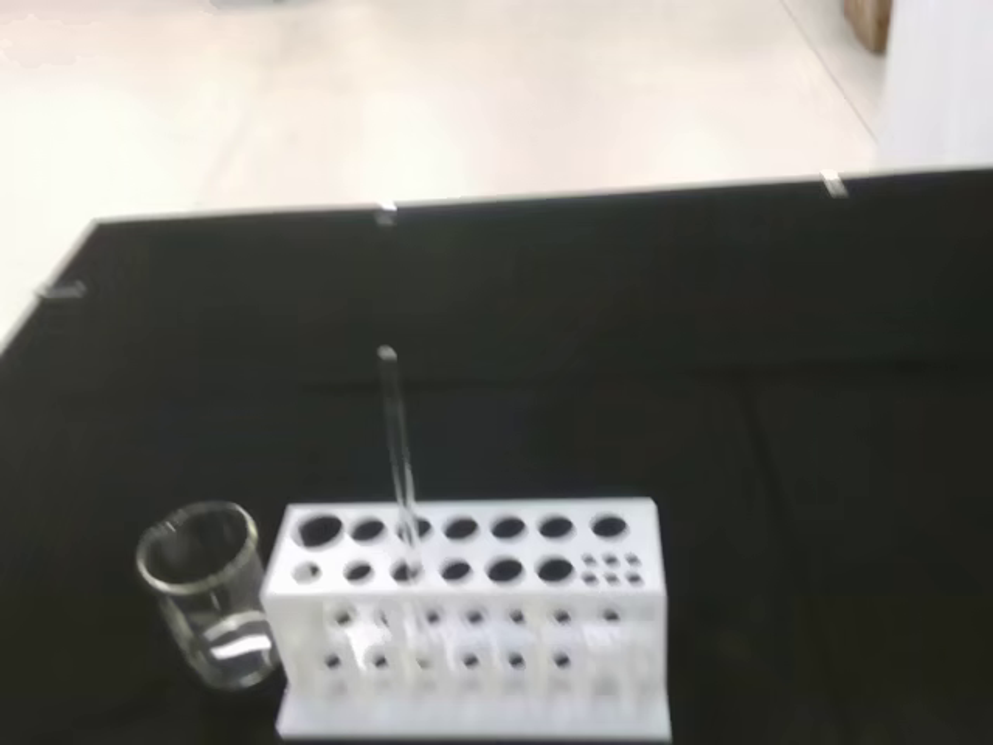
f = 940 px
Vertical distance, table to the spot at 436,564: 9.1 cm
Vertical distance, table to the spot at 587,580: 8.7 cm
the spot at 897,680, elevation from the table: 0.0 cm
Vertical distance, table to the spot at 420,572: 9.1 cm
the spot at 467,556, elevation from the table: 9.0 cm
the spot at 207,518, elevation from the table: 9.2 cm
